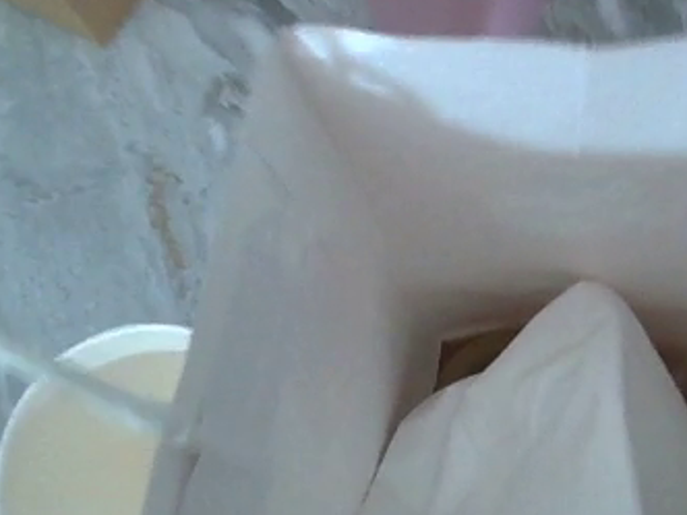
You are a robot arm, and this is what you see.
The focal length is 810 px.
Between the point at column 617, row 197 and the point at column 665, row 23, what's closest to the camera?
the point at column 617, row 197
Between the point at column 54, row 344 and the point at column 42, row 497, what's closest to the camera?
the point at column 42, row 497
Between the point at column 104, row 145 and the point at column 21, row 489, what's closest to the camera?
the point at column 21, row 489
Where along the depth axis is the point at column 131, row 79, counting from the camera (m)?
about 0.478 meters
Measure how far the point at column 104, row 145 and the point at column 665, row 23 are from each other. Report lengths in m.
about 0.314 meters
